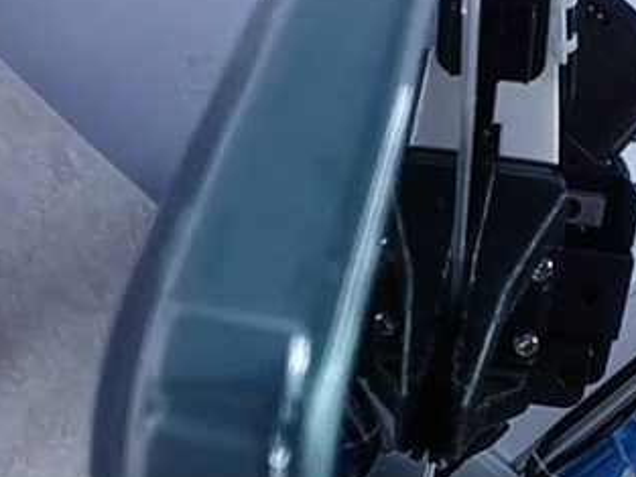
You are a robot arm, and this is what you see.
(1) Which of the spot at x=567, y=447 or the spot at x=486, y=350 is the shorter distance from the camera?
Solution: spot at x=486, y=350
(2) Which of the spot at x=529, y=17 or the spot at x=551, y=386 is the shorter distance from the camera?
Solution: spot at x=529, y=17
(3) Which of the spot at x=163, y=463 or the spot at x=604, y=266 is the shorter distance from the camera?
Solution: spot at x=163, y=463
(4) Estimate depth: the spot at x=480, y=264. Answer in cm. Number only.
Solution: 14.8
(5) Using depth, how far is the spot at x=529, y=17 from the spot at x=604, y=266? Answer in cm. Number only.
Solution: 7.1
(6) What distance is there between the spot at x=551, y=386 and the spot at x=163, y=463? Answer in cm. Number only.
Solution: 17.5
